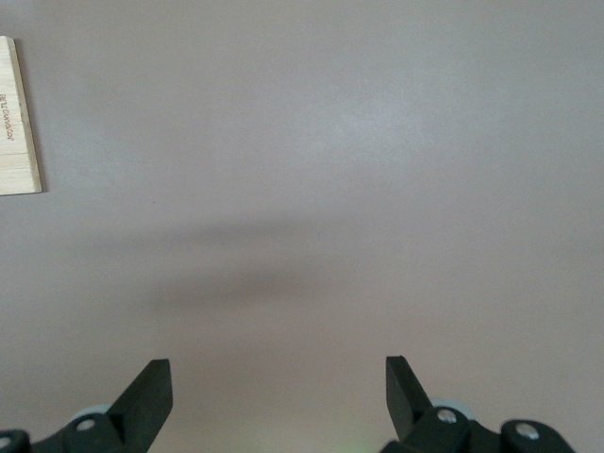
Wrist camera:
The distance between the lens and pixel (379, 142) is 0.575 metres.
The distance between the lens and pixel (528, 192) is 0.583 metres.
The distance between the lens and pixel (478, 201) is 0.588 metres.
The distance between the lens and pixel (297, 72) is 0.560 metres.
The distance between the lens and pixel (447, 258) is 0.605 metres.
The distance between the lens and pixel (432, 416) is 0.106 metres.
